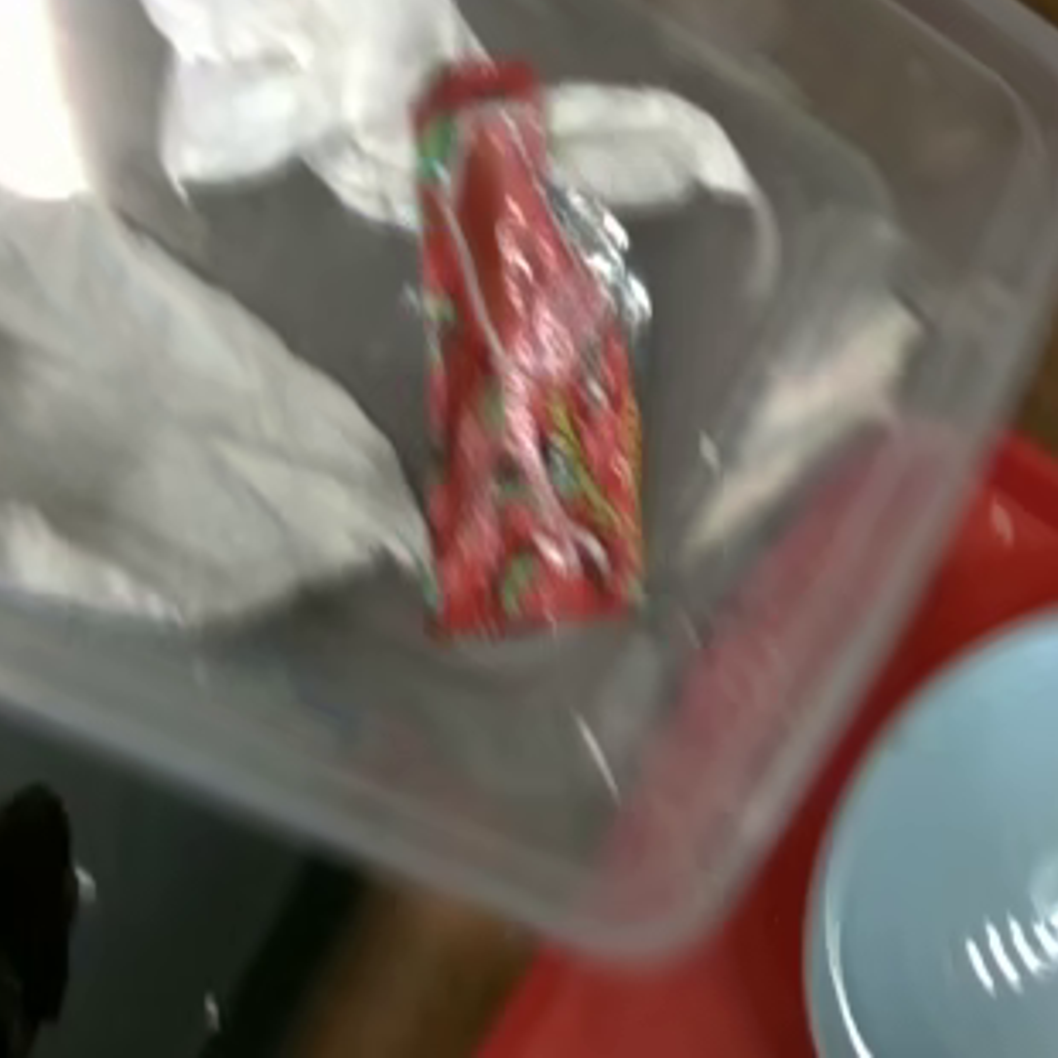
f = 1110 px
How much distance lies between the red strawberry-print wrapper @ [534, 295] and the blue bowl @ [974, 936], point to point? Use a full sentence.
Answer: The distance of the red strawberry-print wrapper @ [534, 295] from the blue bowl @ [974, 936] is about 22.2 cm.
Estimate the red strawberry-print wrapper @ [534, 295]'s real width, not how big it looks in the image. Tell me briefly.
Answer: The width of the red strawberry-print wrapper @ [534, 295] is 4.7 cm.
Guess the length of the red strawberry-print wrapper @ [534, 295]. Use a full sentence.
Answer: Tip to tip, the red strawberry-print wrapper @ [534, 295] measures about 13.6 cm.
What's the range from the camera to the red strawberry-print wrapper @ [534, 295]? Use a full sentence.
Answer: The distance between the camera and the red strawberry-print wrapper @ [534, 295] comes out to 26.2 cm.
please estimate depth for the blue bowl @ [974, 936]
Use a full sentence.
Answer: From the lens, the blue bowl @ [974, 936] is about 31.7 cm away.
